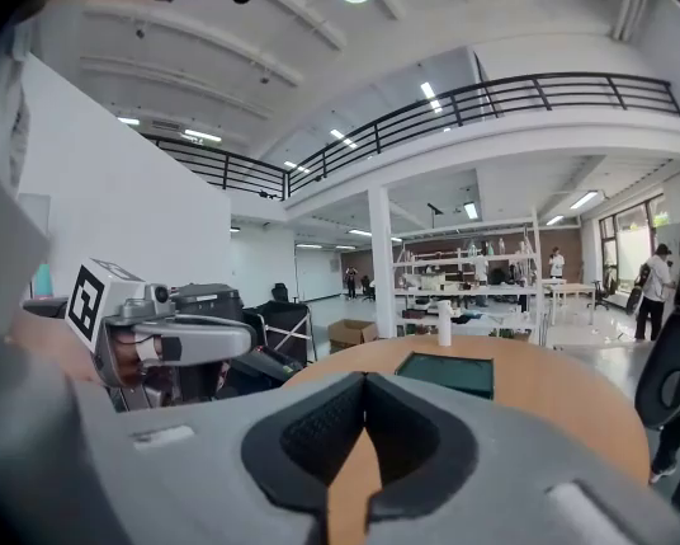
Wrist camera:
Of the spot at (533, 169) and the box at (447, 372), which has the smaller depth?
box at (447, 372)
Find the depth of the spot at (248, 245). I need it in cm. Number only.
453.4
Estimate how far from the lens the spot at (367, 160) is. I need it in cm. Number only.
261.6
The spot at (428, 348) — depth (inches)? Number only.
28.5
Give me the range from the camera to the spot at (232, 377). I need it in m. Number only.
0.689
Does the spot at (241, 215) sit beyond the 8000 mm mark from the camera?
no
